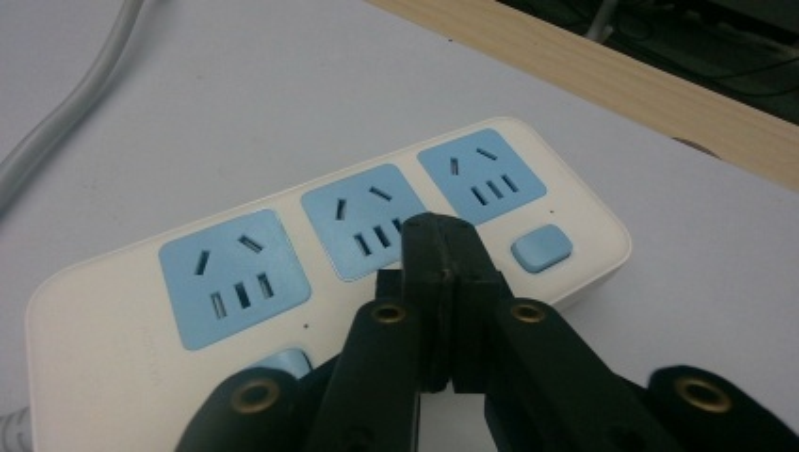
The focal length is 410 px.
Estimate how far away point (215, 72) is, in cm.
20.3
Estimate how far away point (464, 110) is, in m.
0.20
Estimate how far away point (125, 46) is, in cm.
19.7
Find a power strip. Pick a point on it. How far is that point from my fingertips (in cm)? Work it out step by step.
Where the fingertips would meet: at (431, 249), depth ≈ 11.2 cm
Power strip: at (240, 289), depth ≈ 11.1 cm
Ahead = object depth - fingertip depth = 11.1 - 11.2 = -0.1 cm
Right of the fingertips ≈ -5.2 cm
Down from the fingertips ≈ 1.1 cm
Straight-line distance = √(ahead² + right² + down²) = √((-0.1)² + (-5.2)² + 1.1²) = 5.3 cm
